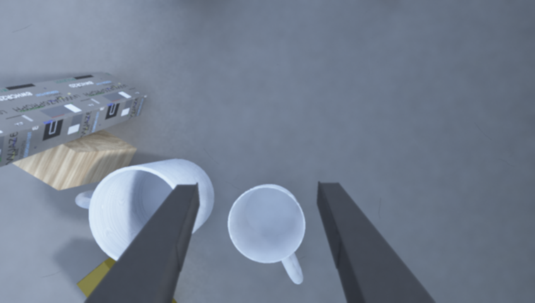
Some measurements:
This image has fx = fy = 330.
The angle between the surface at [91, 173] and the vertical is 0 degrees.
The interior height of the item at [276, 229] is 2.4 inches.
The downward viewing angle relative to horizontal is 84 degrees.
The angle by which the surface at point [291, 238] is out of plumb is 7 degrees.
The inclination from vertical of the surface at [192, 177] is 0 degrees.
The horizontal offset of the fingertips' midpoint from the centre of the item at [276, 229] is 2.6 inches.
